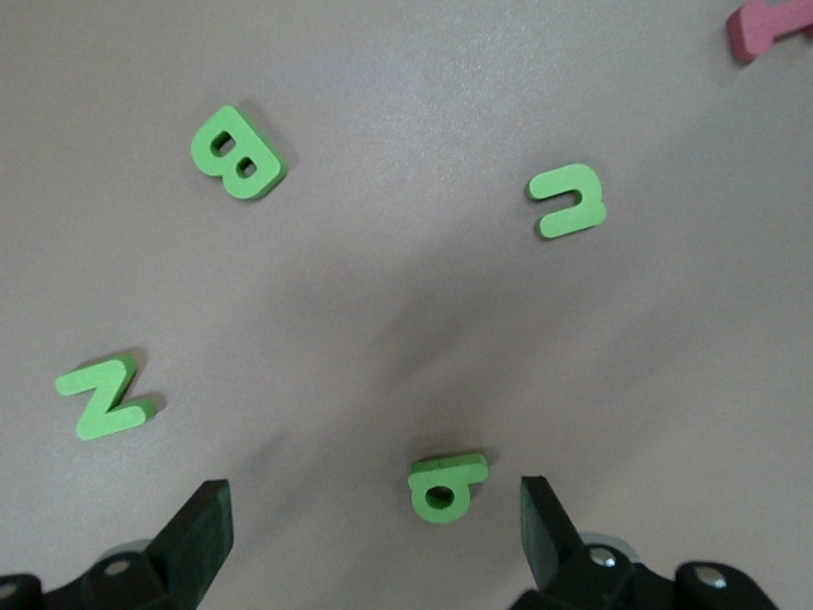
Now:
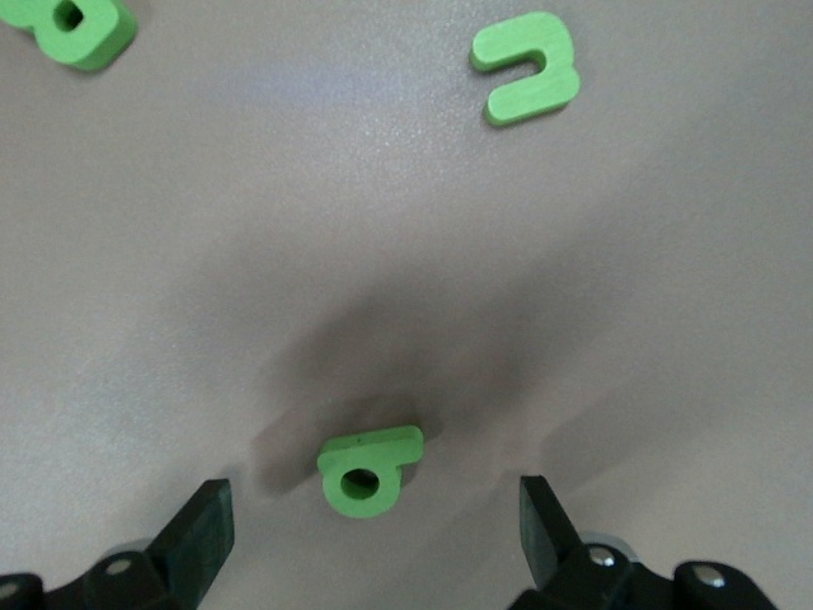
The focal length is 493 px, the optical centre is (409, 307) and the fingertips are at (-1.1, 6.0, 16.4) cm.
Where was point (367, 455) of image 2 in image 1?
[445, 476]
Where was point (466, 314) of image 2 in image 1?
[520, 370]
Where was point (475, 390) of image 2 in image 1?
[528, 428]
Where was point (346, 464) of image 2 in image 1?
[429, 482]
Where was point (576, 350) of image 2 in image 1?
[604, 398]
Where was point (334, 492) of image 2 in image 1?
[420, 503]
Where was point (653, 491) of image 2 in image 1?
[660, 505]
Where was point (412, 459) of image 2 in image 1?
[479, 479]
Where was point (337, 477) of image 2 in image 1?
[422, 492]
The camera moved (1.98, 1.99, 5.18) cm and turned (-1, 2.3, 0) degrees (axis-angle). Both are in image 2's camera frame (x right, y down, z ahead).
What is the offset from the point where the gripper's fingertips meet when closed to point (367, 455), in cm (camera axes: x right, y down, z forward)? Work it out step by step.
Same point in image 1: (445, 476)
Lens distortion: small
With the camera's turn undone = (445, 476) rotated by (1, -2.3, 0) degrees = (425, 466)
Shift in x = 425 - 367 = 58 px
Pixels from centre = 425 - 409 = 16 px
Depth = (focal length * move right - pixels from centre * move ahead) / shift = (493 * 1.98 - 16 * 5.18) / 58 = (976.14 - 82.88) / 58 = 893.26 / 58 = 15.4 cm
Right of the camera = (x - centre x) * depth / focal length = (367 - 409) * 15.4 / 493 = -1.3 cm
Down from the camera = (y - centre y) * depth / focal length = (455 - 307) * 15.4 / 493 = 4.6 cm
From the fingertips = (right, down, depth) - fingertips = (-1.3, 4.6, 15.4) - (-1.1, 6.0, 16.4) = (-0.2, -1.4, -1.0) cm
Between the fingers? maybe
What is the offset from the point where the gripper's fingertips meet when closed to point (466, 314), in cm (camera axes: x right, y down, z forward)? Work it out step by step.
Same point in image 1: (520, 370)
Lens distortion: small
With the camera's turn undone = (520, 370) rotated by (1, -2.3, 0) degrees = (499, 361)
Shift in y = 361 - 314 = 47 px
Pixels from centre = 361 - 307 = 54 px
Depth = (focal length * move down - pixels from centre * move ahead) / shift = (493 * 1.99 - 54 * 5.18) / 47 = (981.07 - 279.72) / 47 = 701.35 / 47 = 14.9 cm
Right of the camera = (x - centre x) * depth / focal length = (466 - 409) * 14.9 / 493 = 1.7 cm
Down from the camera = (y - centre y) * depth / focal length = (314 - 307) * 14.9 / 493 = 0.2 cm
From the fingertips = (right, down, depth) - fingertips = (1.7, 0.2, 14.9) - (-1.1, 6.0, 16.4) = (2.8, -5.8, -1.5) cm
Between the fingers? no
